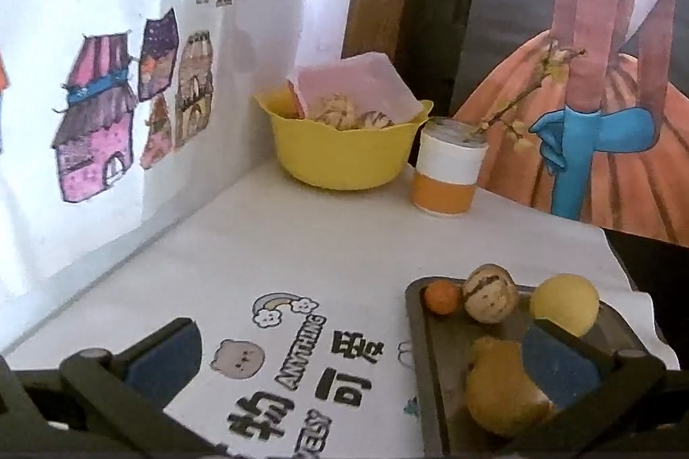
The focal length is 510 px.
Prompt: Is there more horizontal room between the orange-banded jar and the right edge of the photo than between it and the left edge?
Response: No

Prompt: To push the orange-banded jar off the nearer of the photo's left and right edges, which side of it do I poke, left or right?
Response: Left

